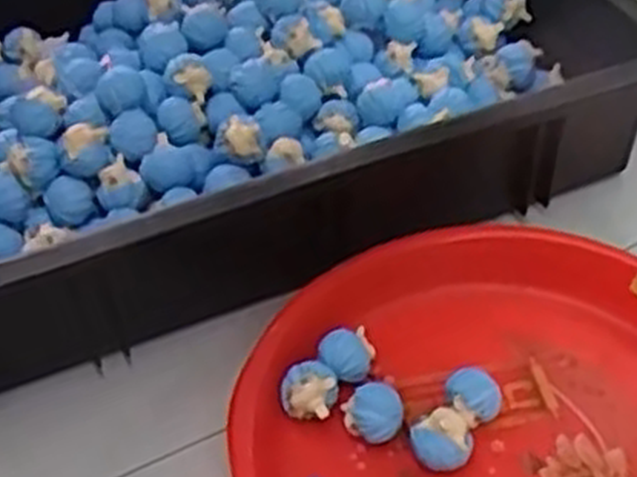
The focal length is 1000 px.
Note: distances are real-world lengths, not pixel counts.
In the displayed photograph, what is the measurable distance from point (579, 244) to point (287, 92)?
0.188 metres

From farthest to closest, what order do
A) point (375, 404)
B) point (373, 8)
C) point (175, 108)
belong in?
point (373, 8) → point (175, 108) → point (375, 404)

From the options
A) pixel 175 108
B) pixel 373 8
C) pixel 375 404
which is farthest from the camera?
pixel 373 8

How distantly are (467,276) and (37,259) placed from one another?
0.221 metres

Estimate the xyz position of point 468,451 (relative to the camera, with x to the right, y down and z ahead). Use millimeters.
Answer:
(69, 98, 456)

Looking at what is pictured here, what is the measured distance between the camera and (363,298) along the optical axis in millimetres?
525

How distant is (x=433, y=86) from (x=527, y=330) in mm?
166

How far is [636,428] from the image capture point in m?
0.475

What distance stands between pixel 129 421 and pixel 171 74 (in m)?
0.198

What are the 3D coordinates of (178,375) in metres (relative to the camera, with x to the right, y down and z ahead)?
(-0.073, 0.071, 0.520)

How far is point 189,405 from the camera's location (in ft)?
1.645

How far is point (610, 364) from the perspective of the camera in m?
0.500

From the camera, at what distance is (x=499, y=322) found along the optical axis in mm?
518

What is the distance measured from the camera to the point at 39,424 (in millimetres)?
502

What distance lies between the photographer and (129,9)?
2.144 ft

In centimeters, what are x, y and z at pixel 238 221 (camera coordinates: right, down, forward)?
(-4.4, -0.9, 55.8)

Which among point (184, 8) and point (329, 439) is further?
point (184, 8)

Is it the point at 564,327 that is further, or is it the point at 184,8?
the point at 184,8

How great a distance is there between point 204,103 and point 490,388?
233 mm

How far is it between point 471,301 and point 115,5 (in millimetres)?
314

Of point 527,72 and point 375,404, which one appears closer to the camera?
point 375,404

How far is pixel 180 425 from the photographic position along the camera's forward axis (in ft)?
1.620

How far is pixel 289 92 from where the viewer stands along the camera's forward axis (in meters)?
0.584
